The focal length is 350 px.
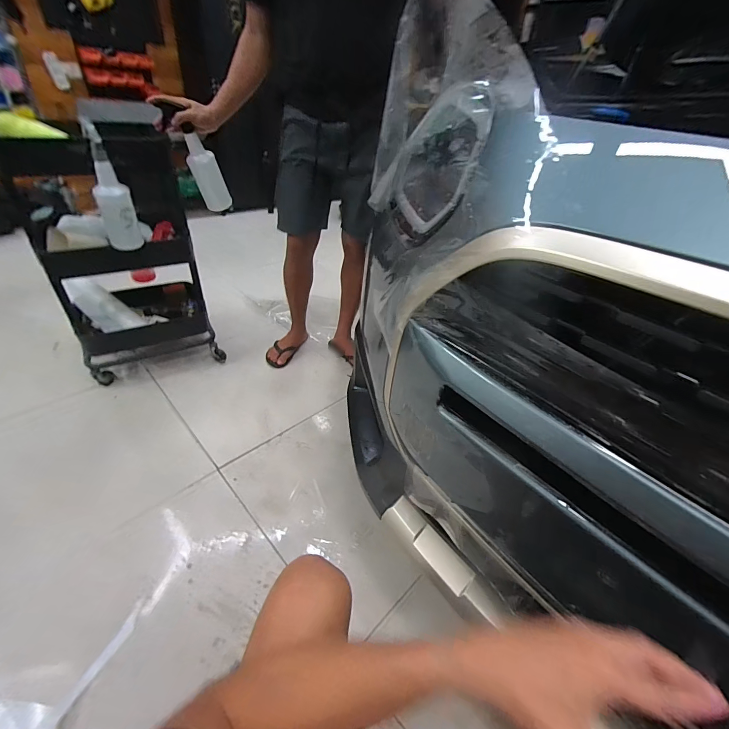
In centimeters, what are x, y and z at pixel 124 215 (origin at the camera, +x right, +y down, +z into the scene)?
(-68.5, -42.5, 100.8)

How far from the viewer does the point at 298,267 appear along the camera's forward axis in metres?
1.385

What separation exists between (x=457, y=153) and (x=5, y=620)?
1.378 meters

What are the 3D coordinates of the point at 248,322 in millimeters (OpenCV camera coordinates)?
(-610, -220, 1868)

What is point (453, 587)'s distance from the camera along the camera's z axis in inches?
23.75

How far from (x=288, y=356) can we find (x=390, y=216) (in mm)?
1048

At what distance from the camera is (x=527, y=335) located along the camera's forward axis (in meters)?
0.373

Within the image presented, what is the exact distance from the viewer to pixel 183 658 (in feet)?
2.502

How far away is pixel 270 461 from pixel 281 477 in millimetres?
75

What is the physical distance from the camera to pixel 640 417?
310 mm

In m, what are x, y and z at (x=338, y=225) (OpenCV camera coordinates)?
(-0.099, -0.523, 1.330)

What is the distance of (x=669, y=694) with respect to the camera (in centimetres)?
23.2

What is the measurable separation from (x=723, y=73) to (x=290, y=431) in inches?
65.59

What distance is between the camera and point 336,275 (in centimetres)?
148.3

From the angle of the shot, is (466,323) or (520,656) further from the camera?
(466,323)

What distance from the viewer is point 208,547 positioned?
0.924 m

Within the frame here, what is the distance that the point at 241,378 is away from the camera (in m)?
1.464

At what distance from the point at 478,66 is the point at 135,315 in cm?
140.0

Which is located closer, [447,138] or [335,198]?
[447,138]

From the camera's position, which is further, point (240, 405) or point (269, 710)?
point (240, 405)

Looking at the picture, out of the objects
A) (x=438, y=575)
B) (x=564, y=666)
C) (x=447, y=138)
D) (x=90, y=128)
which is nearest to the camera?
(x=564, y=666)

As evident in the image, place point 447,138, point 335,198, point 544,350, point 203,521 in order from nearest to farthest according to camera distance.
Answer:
point 544,350
point 447,138
point 203,521
point 335,198

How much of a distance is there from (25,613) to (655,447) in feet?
4.354
